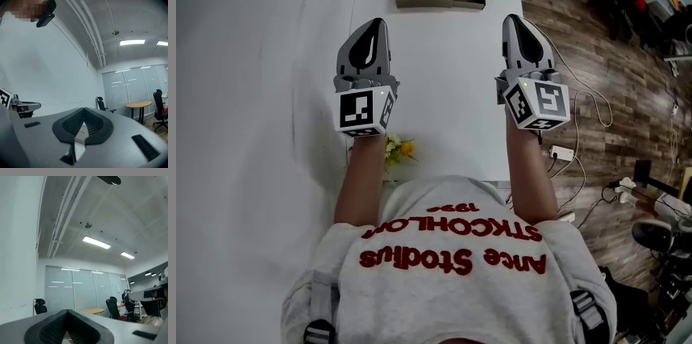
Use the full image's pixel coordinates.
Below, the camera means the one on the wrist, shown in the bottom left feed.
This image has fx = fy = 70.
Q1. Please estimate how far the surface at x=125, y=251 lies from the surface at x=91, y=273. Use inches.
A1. 112.5

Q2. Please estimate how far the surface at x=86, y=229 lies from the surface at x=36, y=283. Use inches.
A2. 102.8

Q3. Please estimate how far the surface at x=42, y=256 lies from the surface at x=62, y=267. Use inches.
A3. 34.7

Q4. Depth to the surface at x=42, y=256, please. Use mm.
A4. 2410

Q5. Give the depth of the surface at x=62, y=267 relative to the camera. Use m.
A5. 2.645

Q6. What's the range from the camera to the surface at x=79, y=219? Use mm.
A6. 2511

